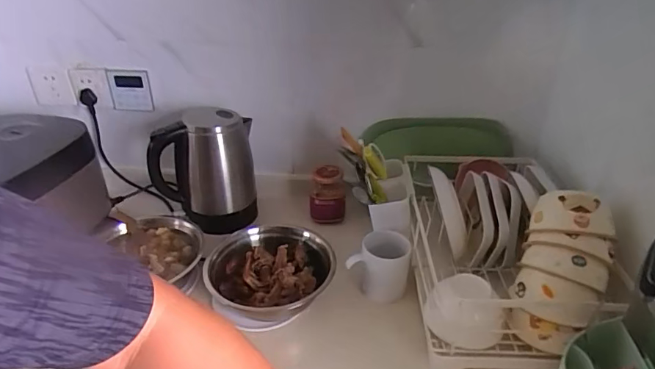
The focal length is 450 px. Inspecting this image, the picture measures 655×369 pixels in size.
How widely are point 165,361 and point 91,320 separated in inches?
2.77

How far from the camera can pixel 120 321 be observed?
326mm

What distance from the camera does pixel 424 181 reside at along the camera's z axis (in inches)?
33.75

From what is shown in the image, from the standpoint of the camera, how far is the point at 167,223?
83.8cm

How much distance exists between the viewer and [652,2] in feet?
2.399

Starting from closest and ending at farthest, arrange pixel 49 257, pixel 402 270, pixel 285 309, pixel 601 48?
pixel 49 257
pixel 285 309
pixel 402 270
pixel 601 48

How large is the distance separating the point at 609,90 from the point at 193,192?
83.6 centimetres

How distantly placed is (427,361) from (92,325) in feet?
1.621

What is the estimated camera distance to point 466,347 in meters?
0.612

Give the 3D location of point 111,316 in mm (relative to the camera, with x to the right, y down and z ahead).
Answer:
(-152, 93, 320)

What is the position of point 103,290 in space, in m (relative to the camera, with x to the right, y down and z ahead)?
(-0.158, 0.075, 0.319)

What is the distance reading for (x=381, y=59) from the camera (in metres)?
0.930

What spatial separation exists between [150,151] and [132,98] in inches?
5.73

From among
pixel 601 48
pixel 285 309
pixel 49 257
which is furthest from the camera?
pixel 601 48

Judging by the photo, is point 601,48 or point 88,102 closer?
point 601,48

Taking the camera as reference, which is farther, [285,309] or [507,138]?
[507,138]

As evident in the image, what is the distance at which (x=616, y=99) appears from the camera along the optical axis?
906 mm

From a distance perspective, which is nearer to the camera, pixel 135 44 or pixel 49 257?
pixel 49 257

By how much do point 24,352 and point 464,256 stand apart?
25.85 inches

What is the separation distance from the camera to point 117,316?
0.324 meters

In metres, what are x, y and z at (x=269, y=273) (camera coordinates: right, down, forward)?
(-0.097, 0.147, 0.753)

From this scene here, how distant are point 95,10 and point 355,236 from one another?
66.9 centimetres

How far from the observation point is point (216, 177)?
2.792 ft
